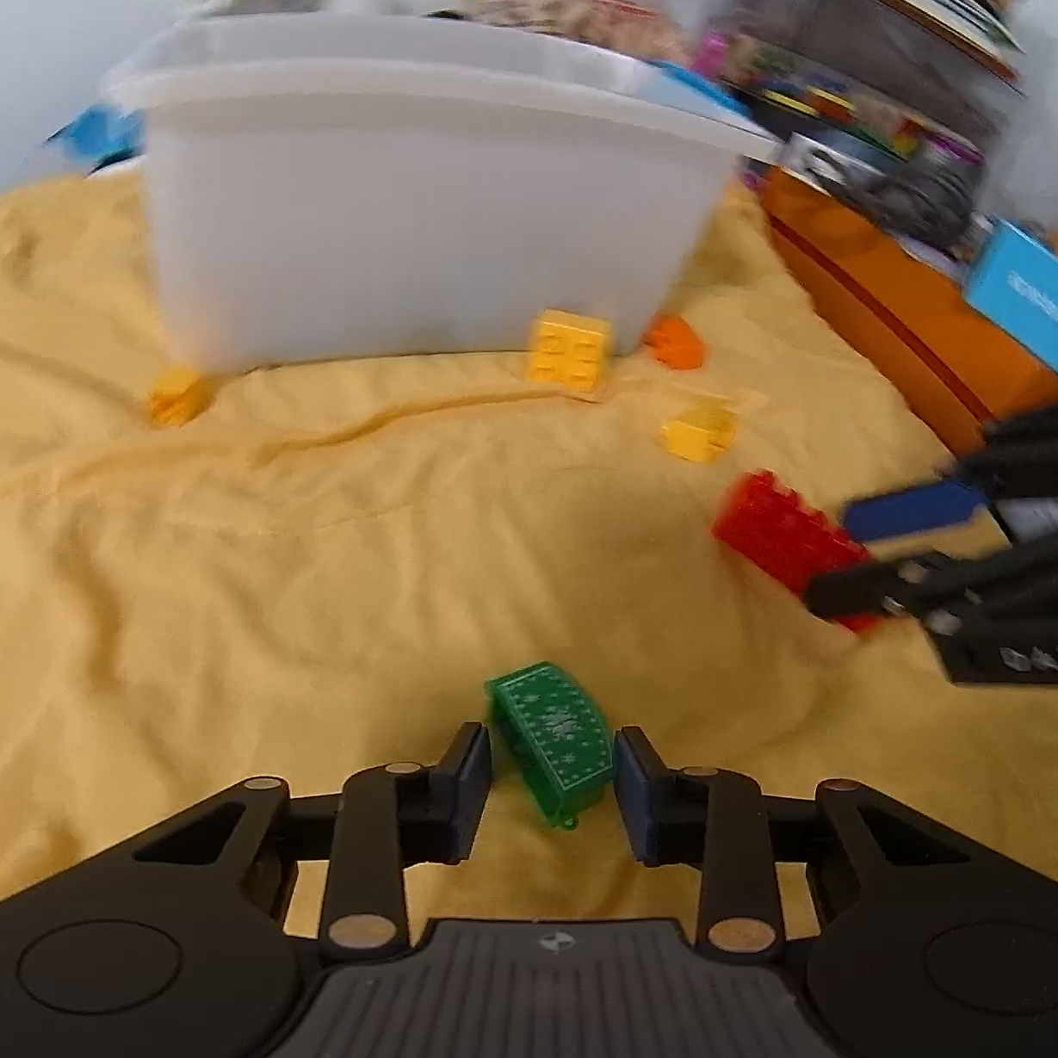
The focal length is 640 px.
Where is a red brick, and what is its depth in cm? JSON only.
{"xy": [783, 527], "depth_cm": 21.7}
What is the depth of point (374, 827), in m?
0.08
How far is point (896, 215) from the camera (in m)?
0.33
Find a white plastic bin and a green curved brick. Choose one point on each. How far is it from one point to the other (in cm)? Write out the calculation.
White plastic bin: at (423, 201), depth ≈ 20.2 cm
Green curved brick: at (551, 744), depth ≈ 15.1 cm
Difference across the image ≈ 18.8 cm
Depth difference = 20.2 - 15.1 = 5.1 cm
Distance = √(difference across the image² + depth difference²) = √(18.8² + 5.1²) = 19.5 cm
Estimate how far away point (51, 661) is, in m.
0.14
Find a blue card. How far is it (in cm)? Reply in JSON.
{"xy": [1047, 303], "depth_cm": 26.1}
